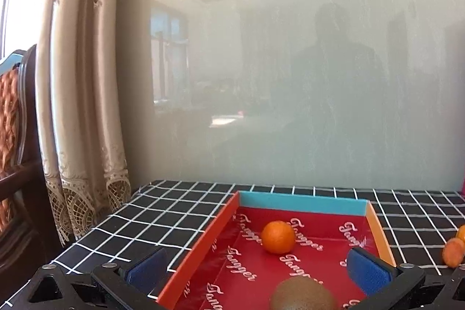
Operator: Sorting objects by depth in ascending order, with depth measured from the camera, which comes last, the whole orange at (277, 236) or the brown kiwi?
Robot: the whole orange
Operator: If you moved straight from the lens to each object at the same pace, which trip, to the whole orange at (277, 236) or the brown kiwi, would be quicker?
Robot: the brown kiwi
Operator: Scanning the photo bottom row first and moving up, which gets encountered earlier, the brown kiwi or the whole orange at (277, 236)?
Robot: the brown kiwi
